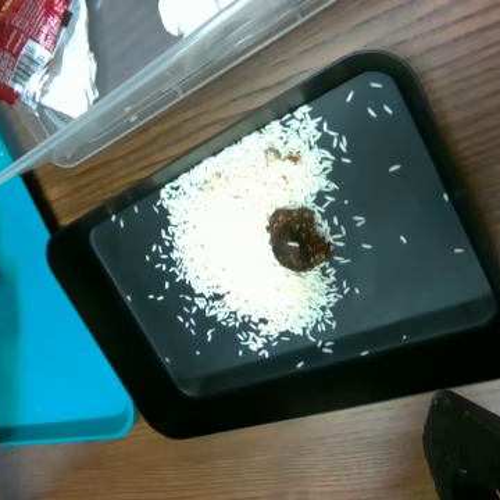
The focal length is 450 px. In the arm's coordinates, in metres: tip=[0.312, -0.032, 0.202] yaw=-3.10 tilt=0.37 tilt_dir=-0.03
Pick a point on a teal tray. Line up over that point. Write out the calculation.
Teal tray: pixel (39, 367)
Spot straight below the gripper: (334, 181)
Gap right in the image ≈ -0.266 m
Gap up in the image ≈ -0.218 m
Image right, in the arm's axes = (cos(yaw), sin(yaw)) = (cos(-3.10), sin(-3.10)) = (-0.999, -0.042)
Image up, in the arm's axes = (-sin(yaw), cos(yaw)) = (0.042, -0.999)
Move = gap right × image right + gap up × image up = -0.266 × (-0.999, -0.042) + (-0.218) × (0.042, -0.999) = (0.257, 0.229) m
Goal = tip + move = (0.312, -0.032) + (0.257, 0.229) = (0.569, 0.197) m
Distance to move = √(0.257² + 0.229²) = 0.344 m
Lined up to begin with (within 0.02 m)? 0.344 ≥ 0.02, so no
